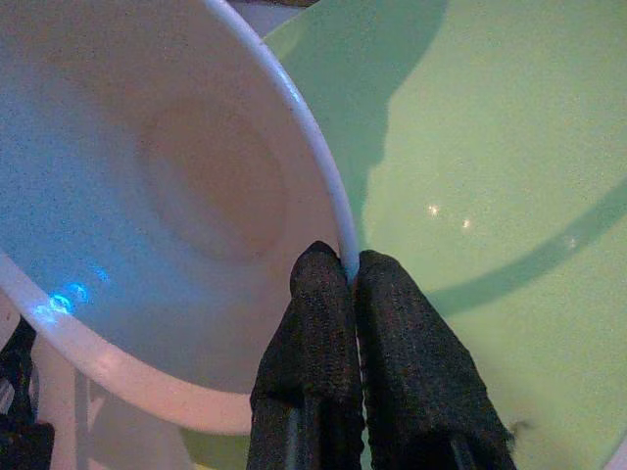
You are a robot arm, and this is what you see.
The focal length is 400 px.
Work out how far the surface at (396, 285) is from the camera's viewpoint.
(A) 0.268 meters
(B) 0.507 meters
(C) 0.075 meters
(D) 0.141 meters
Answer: (C)
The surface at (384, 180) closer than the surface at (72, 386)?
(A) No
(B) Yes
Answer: (B)
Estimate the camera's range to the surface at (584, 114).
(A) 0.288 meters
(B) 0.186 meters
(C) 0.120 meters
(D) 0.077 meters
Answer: (C)
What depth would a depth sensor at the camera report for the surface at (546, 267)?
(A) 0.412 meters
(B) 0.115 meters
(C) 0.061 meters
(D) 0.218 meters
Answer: (B)
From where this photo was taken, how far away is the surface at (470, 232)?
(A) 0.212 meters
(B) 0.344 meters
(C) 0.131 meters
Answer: (C)
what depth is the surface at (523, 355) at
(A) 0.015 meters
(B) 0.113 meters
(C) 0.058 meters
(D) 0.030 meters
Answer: (B)
